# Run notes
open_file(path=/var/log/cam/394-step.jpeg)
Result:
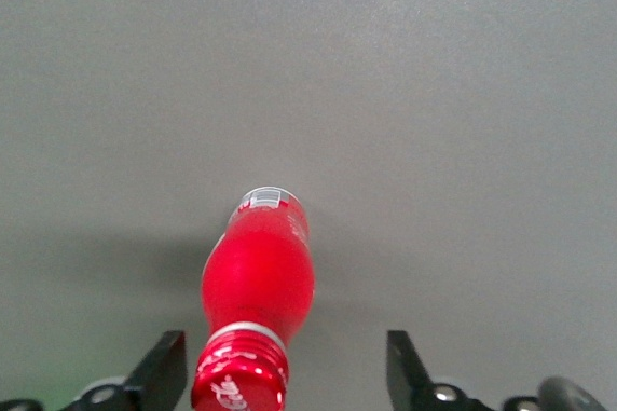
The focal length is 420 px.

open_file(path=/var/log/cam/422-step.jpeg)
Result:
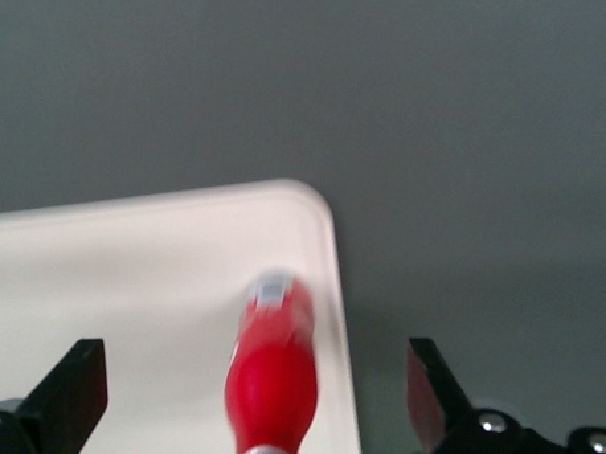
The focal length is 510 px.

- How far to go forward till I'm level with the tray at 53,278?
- 21.9 cm
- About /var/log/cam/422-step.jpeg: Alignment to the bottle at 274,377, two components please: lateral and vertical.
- right: 0.5 cm; down: 6.2 cm
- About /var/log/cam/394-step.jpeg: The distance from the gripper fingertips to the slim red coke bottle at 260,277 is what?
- 2.6 cm
